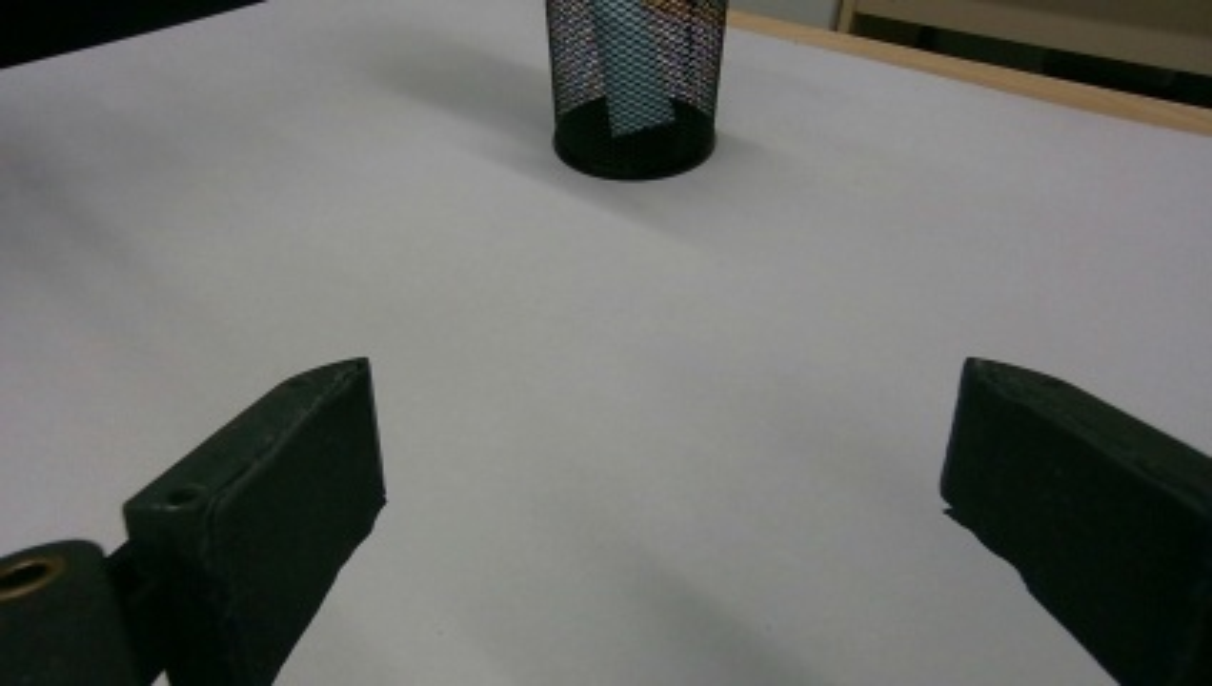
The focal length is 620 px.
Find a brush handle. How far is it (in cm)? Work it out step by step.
Position in the image: (636, 58)
Edges: (603, 69), (658, 56)
Span in the image = sqrt((658 - 603)**2 + (69 - 56)**2) = 57 px
Real span ~ 2.4 cm
Depth = focal length * real span / span in the image = 620 * 2.4 / 57 = 26.1 cm
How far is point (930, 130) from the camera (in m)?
0.322
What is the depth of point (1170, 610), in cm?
6.1
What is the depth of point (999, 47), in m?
1.544
